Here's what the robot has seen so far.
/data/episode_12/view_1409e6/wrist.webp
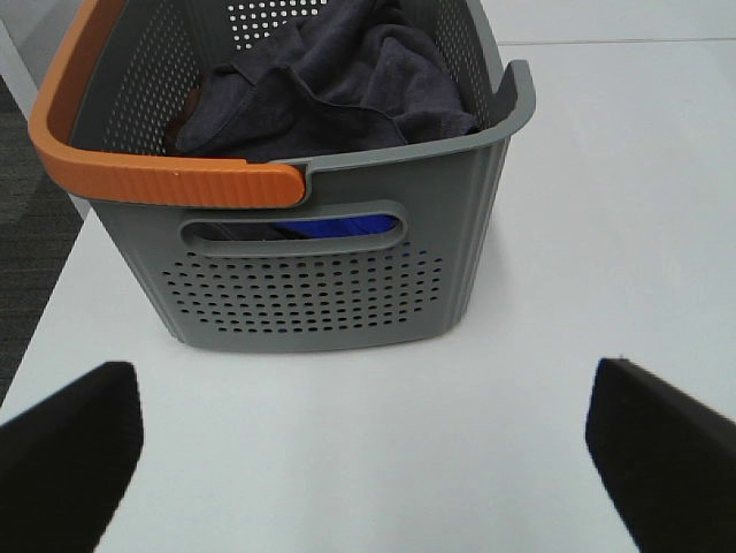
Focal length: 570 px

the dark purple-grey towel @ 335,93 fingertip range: 418 mm
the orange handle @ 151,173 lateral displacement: 97 mm to the left
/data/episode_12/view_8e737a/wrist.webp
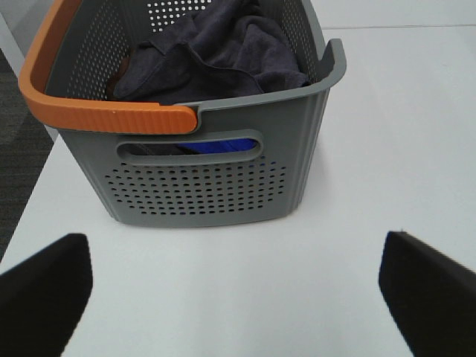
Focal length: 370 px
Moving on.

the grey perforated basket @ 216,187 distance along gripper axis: 220 mm
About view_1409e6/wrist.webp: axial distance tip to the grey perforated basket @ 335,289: 220 mm
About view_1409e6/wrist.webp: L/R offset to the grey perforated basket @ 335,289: 16 mm to the left
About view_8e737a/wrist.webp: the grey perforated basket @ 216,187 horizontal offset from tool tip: 16 mm to the left
